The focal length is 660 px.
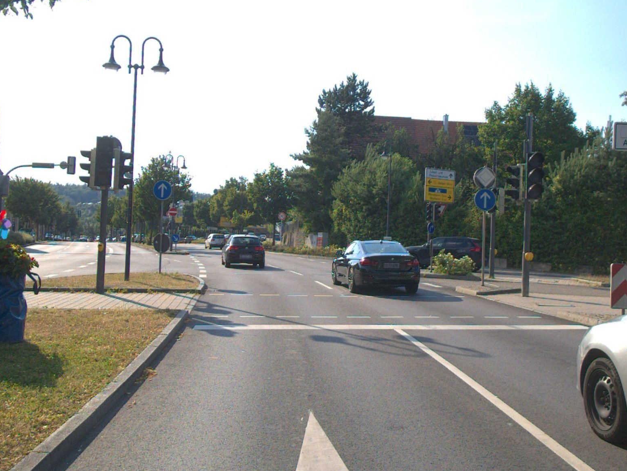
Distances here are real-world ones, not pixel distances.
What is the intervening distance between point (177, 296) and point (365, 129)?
49.5 meters

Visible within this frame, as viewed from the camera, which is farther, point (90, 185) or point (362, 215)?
point (362, 215)

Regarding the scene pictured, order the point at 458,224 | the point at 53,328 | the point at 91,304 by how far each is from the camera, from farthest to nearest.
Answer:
1. the point at 458,224
2. the point at 91,304
3. the point at 53,328

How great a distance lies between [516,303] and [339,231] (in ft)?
110

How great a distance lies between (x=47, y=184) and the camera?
76836mm

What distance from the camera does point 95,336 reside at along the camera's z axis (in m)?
8.56

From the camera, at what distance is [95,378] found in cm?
628

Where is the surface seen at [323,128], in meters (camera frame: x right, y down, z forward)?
(0.84, -8.90, 57.27)

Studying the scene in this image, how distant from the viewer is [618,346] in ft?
16.7

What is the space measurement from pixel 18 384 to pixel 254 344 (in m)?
3.62

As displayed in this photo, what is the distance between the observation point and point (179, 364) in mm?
7620

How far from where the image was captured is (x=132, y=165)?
18459 mm

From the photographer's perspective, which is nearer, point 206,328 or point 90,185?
point 206,328

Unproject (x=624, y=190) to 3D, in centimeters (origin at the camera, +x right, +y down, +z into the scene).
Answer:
(1521, -211, 3235)

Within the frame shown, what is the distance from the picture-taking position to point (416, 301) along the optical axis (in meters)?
15.4

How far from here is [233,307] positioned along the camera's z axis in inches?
532

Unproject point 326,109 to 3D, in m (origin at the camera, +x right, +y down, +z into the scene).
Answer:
(1.18, -10.49, 57.16)

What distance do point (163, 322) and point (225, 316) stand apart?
1.97 m

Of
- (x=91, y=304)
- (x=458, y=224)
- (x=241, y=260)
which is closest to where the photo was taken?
(x=91, y=304)

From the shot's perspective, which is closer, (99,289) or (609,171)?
(99,289)

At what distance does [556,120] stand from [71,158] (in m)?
38.8

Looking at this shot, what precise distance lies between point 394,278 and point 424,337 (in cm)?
686

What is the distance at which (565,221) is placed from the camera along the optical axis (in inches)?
1337
